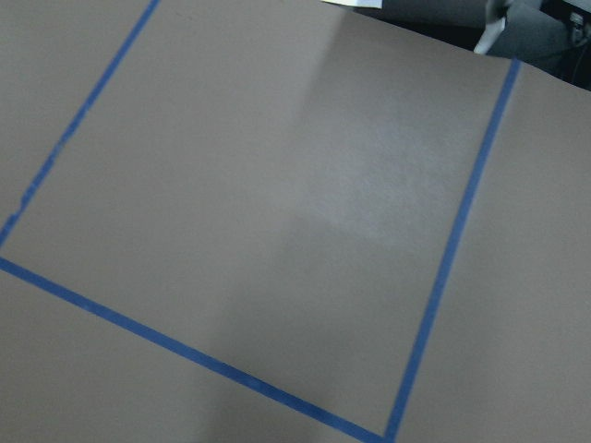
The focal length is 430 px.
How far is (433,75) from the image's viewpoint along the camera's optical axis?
451 millimetres

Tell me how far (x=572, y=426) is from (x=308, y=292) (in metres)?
0.24

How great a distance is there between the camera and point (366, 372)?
14.41 inches

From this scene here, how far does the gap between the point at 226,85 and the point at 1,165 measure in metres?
0.25

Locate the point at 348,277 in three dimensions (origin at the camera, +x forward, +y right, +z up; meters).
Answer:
(0.390, 0.047, -0.052)

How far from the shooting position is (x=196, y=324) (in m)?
0.38

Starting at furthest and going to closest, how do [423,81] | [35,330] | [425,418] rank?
[423,81], [35,330], [425,418]

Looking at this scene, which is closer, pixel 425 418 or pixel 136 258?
pixel 425 418

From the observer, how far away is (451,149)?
16.76 inches

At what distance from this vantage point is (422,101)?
1.452 ft

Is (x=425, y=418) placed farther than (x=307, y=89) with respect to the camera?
No

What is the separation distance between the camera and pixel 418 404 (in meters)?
0.36

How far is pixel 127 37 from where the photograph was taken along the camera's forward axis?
1.592ft

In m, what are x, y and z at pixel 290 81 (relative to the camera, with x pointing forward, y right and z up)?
(0.456, -0.007, 0.148)

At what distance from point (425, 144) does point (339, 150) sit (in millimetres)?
86

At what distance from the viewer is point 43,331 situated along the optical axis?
389 mm

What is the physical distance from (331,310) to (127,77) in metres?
0.33

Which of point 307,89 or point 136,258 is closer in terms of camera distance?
point 136,258

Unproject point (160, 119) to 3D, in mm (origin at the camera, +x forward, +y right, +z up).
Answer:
(448, -143, 106)

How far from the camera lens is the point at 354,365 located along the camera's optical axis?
0.37 metres

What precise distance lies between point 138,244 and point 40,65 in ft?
0.82

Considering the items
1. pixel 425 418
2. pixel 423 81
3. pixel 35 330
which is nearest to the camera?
pixel 425 418

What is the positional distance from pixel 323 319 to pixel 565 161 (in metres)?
0.28
